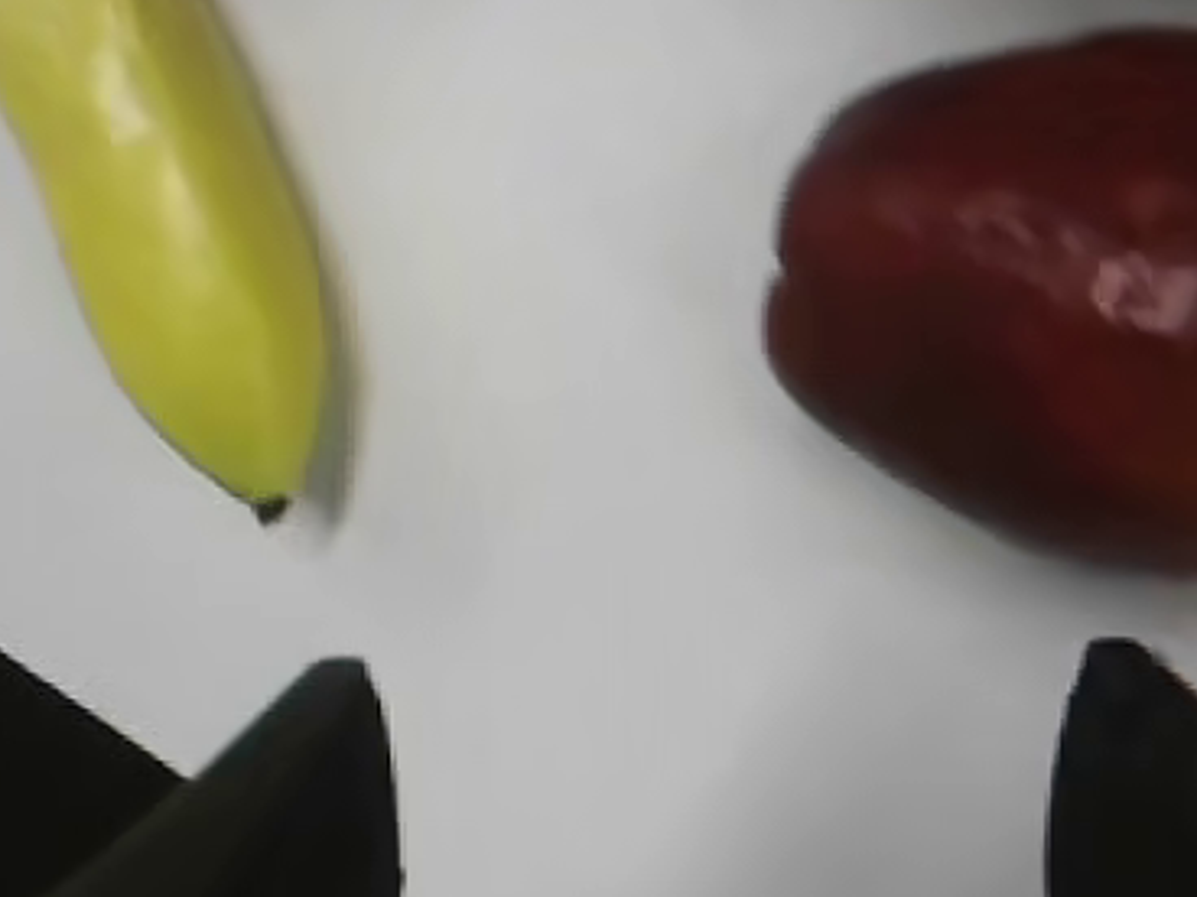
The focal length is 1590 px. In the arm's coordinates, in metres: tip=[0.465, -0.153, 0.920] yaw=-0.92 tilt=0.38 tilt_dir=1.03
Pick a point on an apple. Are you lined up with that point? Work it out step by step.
Apple: at (1097, 284)
Where the gripper would land: (838, 540)
Offset right in the image ≈ 0.034 m
Offset up in the image ≈ 0.040 m
Image right, in the arm's axes = (cos(yaw), sin(yaw)) = (cos(-0.92), sin(-0.92)) = (0.606, -0.796)
Image up, in the arm's axes = (-sin(yaw), cos(yaw)) = (0.796, 0.606)
Move = offset right × image right + offset up × image up = 0.034 × (0.606, -0.796) + 0.040 × (0.796, 0.606) = (0.052, -0.003) m
New position = tip + move = (0.465, -0.153) + (0.052, -0.003) = (0.517, -0.156) m
Distance to move = √(0.052² + (-0.003)²) = 0.052 m
Lined up (within 0.02 m)? 0.052 ≥ 0.02, so no
